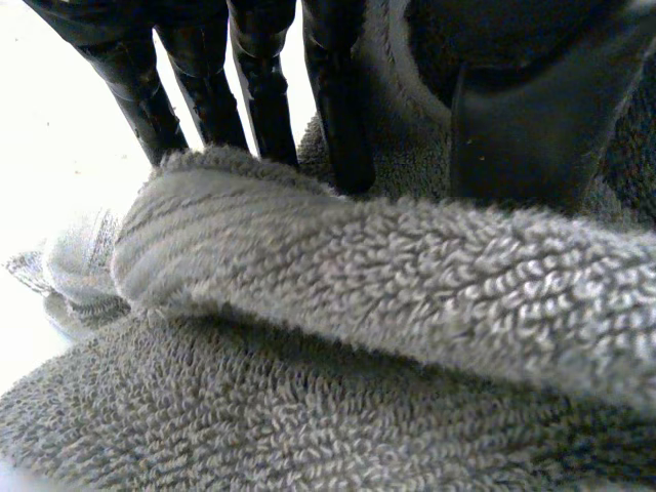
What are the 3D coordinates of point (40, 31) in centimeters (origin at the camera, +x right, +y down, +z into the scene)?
(-35.9, -27.2, 49.6)

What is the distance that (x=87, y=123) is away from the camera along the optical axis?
541 millimetres

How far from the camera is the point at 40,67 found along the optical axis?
50.5cm

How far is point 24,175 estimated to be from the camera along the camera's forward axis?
1.703 ft

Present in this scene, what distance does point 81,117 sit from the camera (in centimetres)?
53.6

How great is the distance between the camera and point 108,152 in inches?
22.04

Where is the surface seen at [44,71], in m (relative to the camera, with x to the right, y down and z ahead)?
(-0.362, -0.227, 0.507)

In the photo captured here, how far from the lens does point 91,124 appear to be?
54.2cm

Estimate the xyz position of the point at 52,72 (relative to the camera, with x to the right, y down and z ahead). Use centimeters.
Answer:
(-35.4, -22.7, 51.0)

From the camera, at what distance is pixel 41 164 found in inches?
21.15

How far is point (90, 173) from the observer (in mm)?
561

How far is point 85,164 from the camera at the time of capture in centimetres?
55.5
